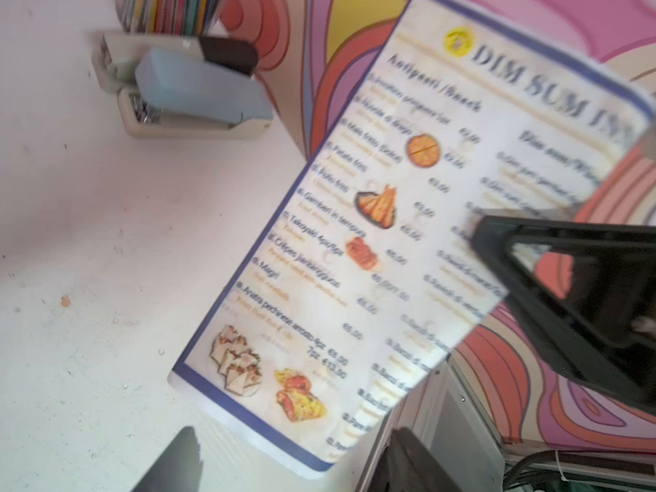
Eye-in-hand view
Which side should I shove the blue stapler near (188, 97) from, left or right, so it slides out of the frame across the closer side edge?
right
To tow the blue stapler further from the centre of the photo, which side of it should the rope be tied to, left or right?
left
